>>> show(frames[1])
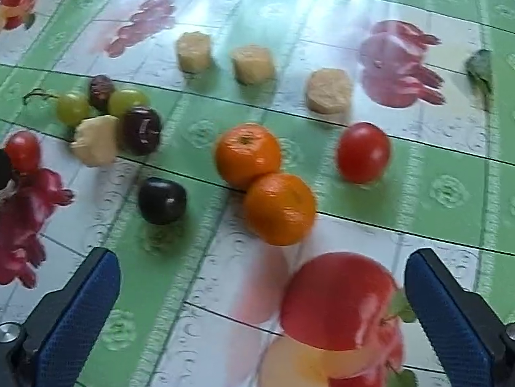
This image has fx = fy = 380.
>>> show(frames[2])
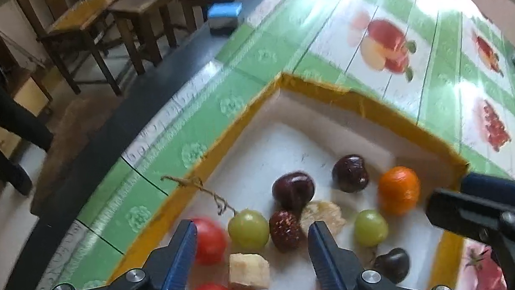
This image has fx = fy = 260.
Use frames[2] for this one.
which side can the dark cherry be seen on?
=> right
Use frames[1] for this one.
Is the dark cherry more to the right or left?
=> left
